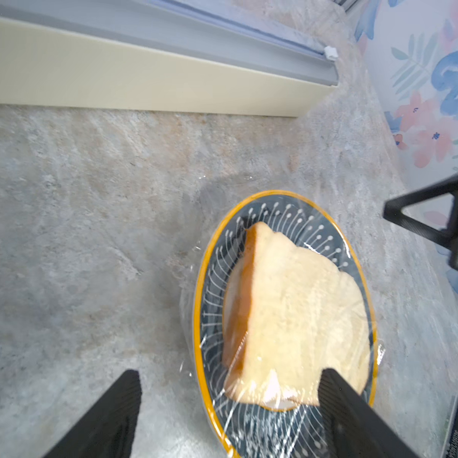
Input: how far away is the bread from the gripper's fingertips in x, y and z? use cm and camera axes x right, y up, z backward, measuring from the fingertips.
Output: (4.6, -1.3, -8.8)
